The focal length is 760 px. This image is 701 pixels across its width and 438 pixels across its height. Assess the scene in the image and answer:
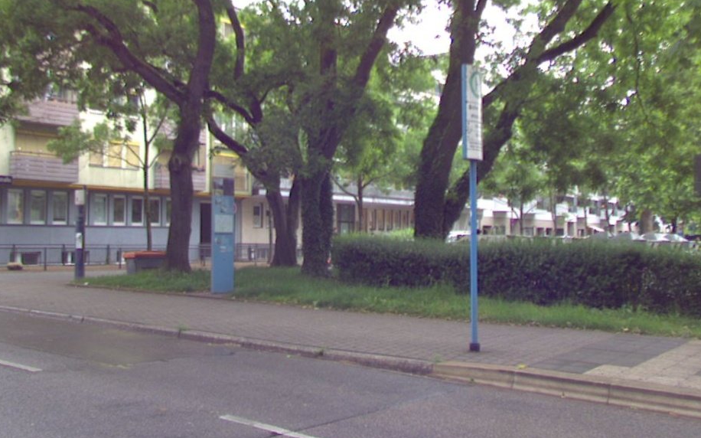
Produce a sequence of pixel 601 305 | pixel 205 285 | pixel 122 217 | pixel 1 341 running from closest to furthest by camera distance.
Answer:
pixel 1 341 → pixel 601 305 → pixel 205 285 → pixel 122 217

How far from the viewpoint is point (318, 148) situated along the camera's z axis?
20.1 metres

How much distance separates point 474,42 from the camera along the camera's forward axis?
66.0ft

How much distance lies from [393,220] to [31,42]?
150 ft

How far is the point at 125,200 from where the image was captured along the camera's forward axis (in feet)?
143

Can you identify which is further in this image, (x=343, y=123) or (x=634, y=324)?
(x=343, y=123)

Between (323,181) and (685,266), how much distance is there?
954cm

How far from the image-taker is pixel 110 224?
42599 millimetres

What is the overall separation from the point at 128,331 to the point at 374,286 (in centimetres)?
632

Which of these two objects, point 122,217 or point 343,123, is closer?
point 343,123

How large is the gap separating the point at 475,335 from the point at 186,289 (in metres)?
8.25

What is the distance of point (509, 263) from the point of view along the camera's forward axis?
49.1 feet

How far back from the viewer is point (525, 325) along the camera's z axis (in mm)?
11728

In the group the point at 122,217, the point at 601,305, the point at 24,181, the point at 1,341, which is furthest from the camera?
the point at 122,217

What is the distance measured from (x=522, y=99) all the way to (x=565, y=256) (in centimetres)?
884

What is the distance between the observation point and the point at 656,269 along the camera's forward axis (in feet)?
44.8

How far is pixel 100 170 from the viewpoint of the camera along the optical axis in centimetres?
4089

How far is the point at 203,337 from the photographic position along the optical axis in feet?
36.8

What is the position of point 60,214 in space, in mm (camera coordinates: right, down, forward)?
(-15628, -207, 40099)

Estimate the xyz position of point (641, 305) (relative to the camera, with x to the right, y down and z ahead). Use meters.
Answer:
(5.08, 1.46, 13.78)

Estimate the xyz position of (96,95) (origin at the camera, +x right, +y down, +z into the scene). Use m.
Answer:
(-10.22, -4.81, 29.94)

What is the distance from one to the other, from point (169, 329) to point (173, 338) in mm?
320

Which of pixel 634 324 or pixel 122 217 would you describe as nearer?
pixel 634 324
